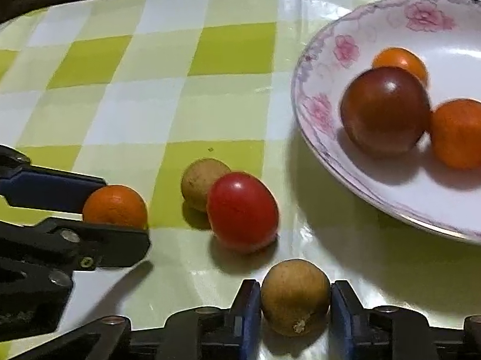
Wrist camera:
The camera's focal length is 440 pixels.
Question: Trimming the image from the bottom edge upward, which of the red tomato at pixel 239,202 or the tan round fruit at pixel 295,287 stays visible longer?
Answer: the red tomato

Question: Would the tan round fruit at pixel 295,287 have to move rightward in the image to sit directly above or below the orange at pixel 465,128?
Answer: yes

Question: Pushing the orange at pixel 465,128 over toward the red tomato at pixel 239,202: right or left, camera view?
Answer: left

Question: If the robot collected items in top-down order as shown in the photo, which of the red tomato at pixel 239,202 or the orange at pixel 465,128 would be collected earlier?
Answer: the orange

